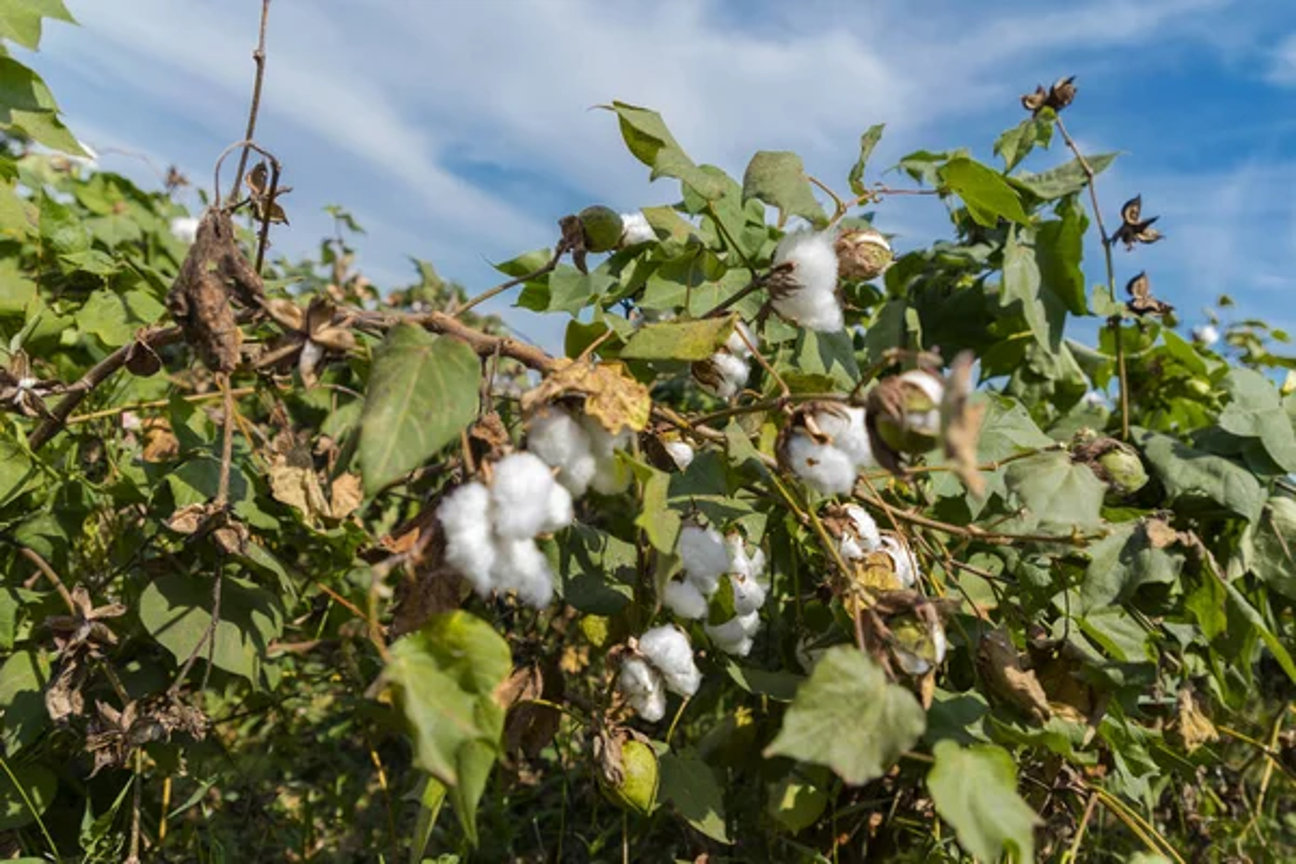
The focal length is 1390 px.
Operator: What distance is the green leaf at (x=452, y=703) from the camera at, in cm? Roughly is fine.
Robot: 51cm
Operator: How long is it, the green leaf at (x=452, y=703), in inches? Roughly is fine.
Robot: 3in
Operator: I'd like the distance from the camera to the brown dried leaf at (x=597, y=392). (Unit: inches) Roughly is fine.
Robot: 21in
